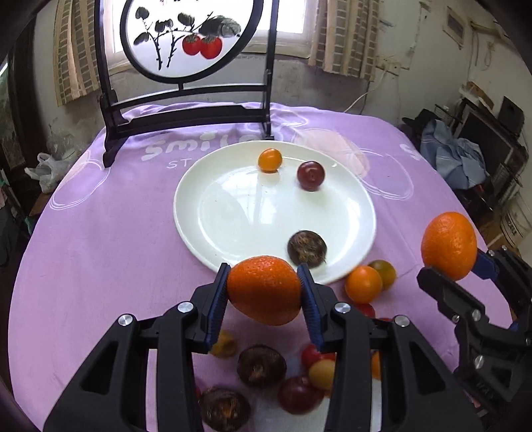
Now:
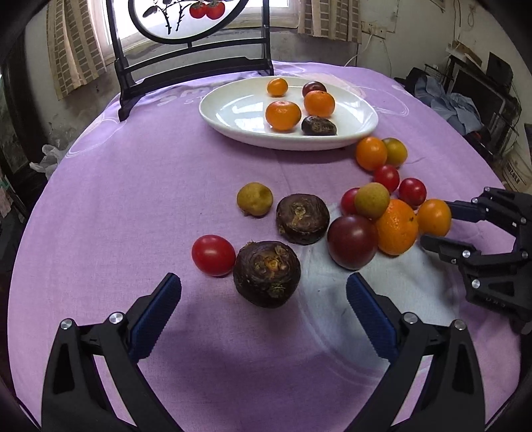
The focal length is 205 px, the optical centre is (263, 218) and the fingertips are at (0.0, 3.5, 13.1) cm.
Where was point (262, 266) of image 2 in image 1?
[218, 414]
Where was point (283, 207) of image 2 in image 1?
[244, 362]
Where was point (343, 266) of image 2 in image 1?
[289, 411]
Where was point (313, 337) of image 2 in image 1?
out of view
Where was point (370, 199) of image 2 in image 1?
[320, 381]
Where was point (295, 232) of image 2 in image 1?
[251, 382]
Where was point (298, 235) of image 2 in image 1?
[253, 383]
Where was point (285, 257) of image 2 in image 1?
[237, 407]
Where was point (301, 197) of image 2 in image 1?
[261, 356]
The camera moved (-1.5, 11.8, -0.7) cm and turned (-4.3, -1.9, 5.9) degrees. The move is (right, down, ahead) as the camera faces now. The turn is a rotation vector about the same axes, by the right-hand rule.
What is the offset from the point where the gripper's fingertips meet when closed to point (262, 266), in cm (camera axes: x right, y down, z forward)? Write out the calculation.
Same point in image 1: (218, 414)
Lens distortion: too large to triangulate
Estimated depth ≈ 12.0 cm
Right of the camera = (x - centre x) · depth / focal length = (262 - 263) · 12.0 / 205 = -0.1 cm
Down from the camera = (y - centre y) · depth / focal length = (266 - 218) · 12.0 / 205 = 2.8 cm
From the fingertips = (right, down, depth) - fingertips = (-0.1, 2.8, 12.0) - (0.0, 3.5, 13.1) = (-0.1, -0.7, -1.1) cm
Between the fingers? yes
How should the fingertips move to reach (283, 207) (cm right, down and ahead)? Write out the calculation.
Same point in image 1: (244, 362)
Lens distortion: too large to triangulate
Estimated depth ≈ 15.6 cm
Right of the camera = (x - centre x) · depth / focal length = (283 - 263) · 15.6 / 205 = 1.5 cm
Down from the camera = (y - centre y) · depth / focal length = (207 - 218) · 15.6 / 205 = -0.8 cm
From the fingertips = (right, down, depth) - fingertips = (1.5, -0.8, 15.6) - (0.0, 3.5, 13.1) = (1.5, -4.3, 2.5) cm
Between the fingers? no
